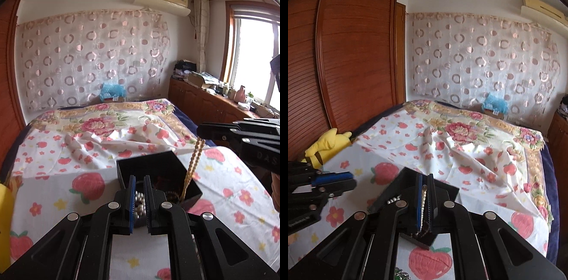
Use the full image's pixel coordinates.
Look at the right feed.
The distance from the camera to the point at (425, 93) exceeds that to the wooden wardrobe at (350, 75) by 1401 millimetres.
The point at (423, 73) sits 1965 millimetres from the camera.
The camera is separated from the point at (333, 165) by 343 millimetres.
